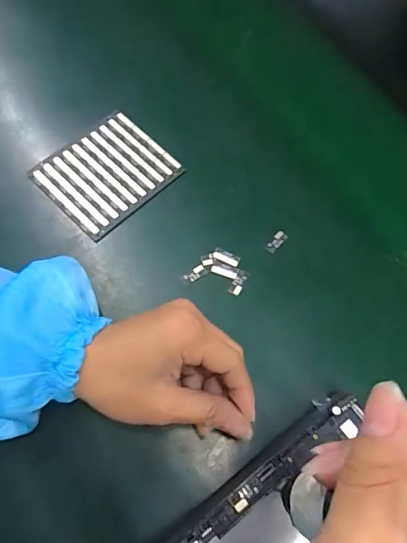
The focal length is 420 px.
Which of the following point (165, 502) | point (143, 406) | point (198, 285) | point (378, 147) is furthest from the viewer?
point (378, 147)

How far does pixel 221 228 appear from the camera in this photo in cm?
34.4

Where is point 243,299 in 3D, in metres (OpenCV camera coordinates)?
(0.031, 0.022, 0.326)

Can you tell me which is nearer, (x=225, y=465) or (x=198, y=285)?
(x=225, y=465)

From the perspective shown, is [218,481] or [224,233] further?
[224,233]

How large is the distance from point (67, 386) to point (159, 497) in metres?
0.099

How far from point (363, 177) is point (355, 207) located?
1.34 inches

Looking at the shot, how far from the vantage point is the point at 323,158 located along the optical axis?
40.3cm

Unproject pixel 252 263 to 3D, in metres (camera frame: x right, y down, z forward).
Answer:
(0.039, -0.006, 0.334)

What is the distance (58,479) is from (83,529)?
3.5cm

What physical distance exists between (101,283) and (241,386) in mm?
136

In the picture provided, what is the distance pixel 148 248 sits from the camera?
33.5cm

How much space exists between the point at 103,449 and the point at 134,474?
1.02 inches

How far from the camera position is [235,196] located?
1.164 ft

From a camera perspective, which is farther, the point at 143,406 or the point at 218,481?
the point at 218,481

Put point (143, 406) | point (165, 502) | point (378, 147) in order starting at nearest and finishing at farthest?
point (143, 406)
point (165, 502)
point (378, 147)

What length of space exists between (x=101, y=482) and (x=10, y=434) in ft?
0.216

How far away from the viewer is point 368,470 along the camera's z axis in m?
0.124

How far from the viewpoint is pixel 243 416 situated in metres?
0.255

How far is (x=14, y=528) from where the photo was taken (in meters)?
0.263

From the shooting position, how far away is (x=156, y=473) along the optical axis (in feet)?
0.916

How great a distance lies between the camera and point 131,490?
0.901 ft

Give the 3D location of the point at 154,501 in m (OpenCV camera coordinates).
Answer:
(-0.031, 0.147, 0.271)
